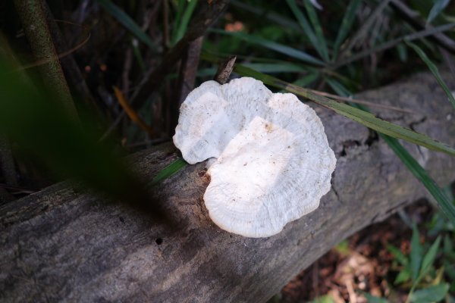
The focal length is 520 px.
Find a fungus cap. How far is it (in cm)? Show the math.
Position in the image: (255, 154)
Edge pixels: (200, 86), (303, 213)
Size in pixels = sqrt((303 - 200)**2 + (213 - 86)**2) = 164 px
True size ~ 9.8 cm
Depth = focal length * true size / size in pixels = 520 * 9.8 / 164 = 31.1 cm
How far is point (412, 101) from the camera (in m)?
0.437
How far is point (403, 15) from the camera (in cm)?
49.1
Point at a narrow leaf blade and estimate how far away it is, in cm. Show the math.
Position in the image: (415, 253)
Edge pixels: (415, 223), (415, 280)
Size in pixels = 280 - 223 = 57 px
True size ~ 4.7 cm
Depth = focal length * true size / size in pixels = 520 * 4.7 / 57 = 42.9 cm
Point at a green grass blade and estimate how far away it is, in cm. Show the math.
Position in the image: (272, 45)
Edge pixels: (210, 30), (322, 62)
Size in pixels = sqrt((322 - 210)**2 + (62 - 30)**2) = 116 px
True size ~ 9.9 cm
Depth = focal length * true size / size in pixels = 520 * 9.9 / 116 = 44.4 cm
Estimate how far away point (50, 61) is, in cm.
29.4
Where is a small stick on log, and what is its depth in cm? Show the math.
Position in the image: (224, 70)
Edge pixels: (218, 82), (233, 56)
Size in pixels = sqrt((233 - 218)**2 + (82 - 56)**2) = 30 px
True size ~ 1.9 cm
Depth = focal length * true size / size in pixels = 520 * 1.9 / 30 = 32.9 cm
